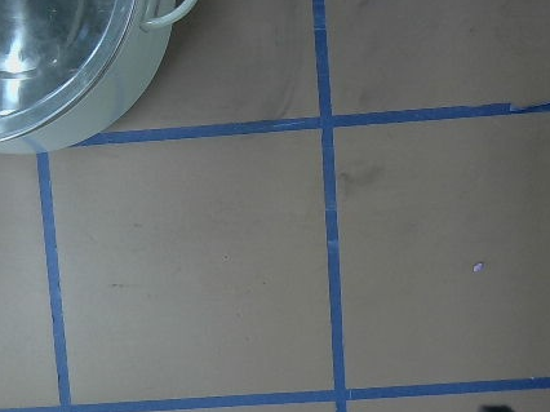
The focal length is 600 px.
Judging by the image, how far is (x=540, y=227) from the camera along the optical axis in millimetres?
514

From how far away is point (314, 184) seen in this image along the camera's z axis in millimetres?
508

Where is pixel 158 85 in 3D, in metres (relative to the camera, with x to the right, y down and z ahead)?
(-0.098, -0.101, 0.496)

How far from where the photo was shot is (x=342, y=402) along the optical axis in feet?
1.74

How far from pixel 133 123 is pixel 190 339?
0.635ft

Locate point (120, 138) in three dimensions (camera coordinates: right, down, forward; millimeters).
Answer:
(-131, -57, 501)

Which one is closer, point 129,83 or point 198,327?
point 129,83

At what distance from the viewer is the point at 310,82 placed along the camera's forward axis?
49.8 centimetres

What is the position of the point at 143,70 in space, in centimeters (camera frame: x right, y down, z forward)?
(-9.5, -9.9, 42.9)

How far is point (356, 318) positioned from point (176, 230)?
0.17 metres

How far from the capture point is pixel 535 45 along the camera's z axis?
19.54 inches

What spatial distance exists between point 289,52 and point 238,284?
0.20 m

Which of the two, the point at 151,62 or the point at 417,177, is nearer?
the point at 151,62

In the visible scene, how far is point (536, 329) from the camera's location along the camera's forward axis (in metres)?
0.53

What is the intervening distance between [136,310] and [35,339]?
3.70 inches

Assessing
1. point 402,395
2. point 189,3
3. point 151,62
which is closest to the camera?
point 189,3

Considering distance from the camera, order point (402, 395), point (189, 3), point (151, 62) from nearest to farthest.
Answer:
point (189, 3) < point (151, 62) < point (402, 395)

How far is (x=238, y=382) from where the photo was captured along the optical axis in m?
0.53

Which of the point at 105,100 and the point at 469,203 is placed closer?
the point at 105,100

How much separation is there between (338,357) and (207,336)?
0.382 ft

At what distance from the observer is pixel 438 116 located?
0.50m

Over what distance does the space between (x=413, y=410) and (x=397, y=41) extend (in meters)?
0.32

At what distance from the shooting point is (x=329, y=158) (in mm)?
505
